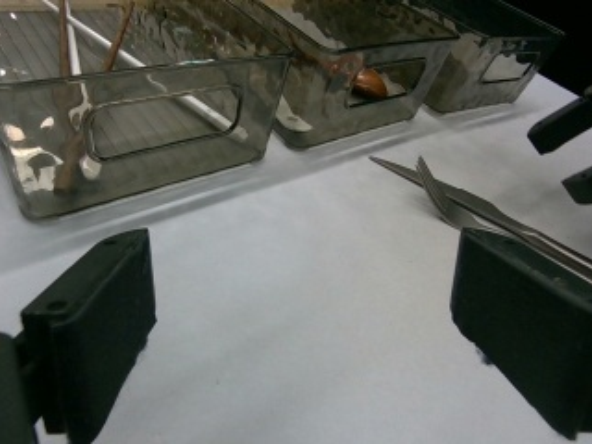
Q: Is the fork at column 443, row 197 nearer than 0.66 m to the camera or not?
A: Yes.
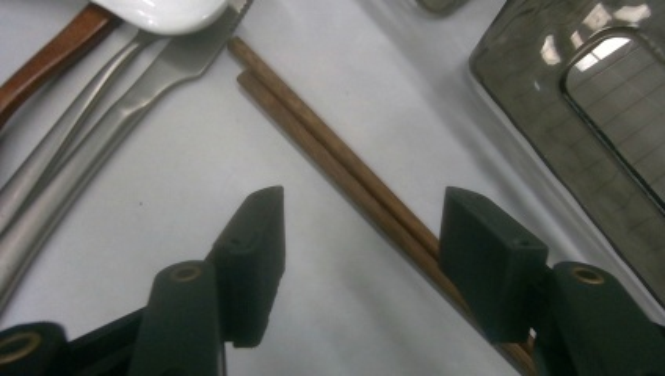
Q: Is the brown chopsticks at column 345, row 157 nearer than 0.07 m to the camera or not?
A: No.
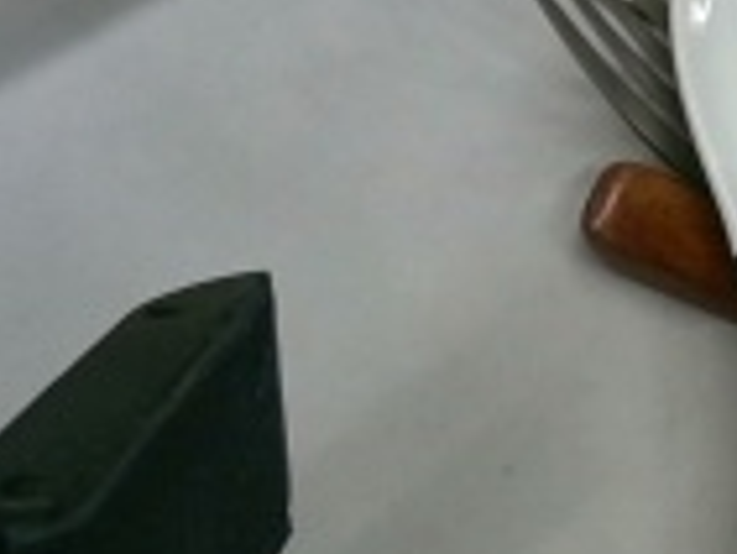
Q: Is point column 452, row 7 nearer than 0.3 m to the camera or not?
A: Yes.
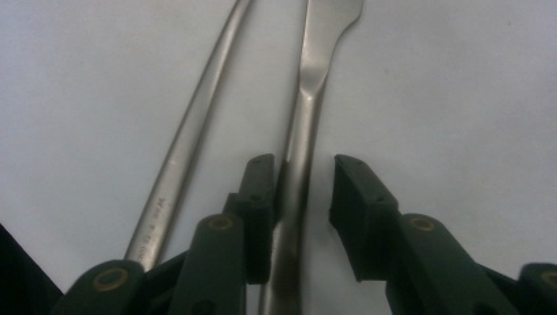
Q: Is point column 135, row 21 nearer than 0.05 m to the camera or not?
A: No.
